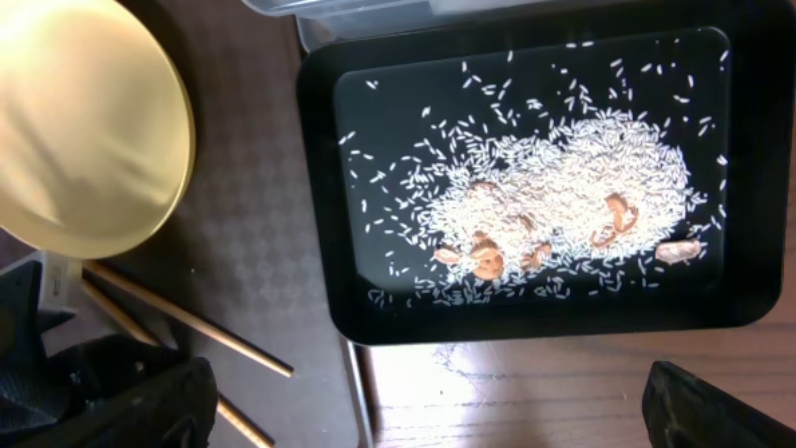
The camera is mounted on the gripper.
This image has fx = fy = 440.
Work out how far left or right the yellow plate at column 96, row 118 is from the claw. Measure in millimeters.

236 mm left

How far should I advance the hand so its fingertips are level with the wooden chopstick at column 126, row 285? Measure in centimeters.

~21.3 cm

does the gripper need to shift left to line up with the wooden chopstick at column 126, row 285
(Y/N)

Y

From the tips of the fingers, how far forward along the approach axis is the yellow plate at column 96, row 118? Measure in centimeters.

~24.2 cm

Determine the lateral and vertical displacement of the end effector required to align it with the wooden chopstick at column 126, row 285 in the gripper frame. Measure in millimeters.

231 mm left and 99 mm down

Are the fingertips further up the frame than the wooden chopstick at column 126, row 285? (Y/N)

N

